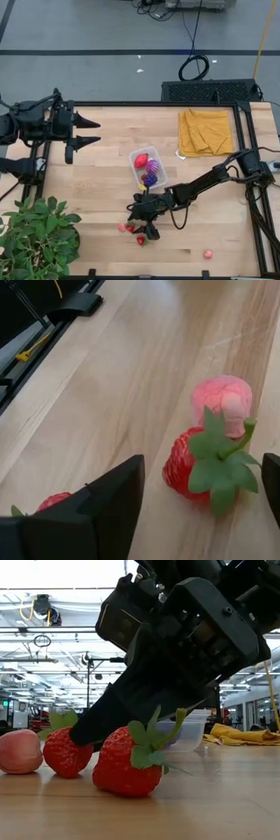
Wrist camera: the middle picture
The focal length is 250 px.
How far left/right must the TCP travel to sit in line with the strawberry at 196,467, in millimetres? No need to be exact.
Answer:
left by 3
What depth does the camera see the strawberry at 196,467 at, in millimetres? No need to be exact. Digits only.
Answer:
93
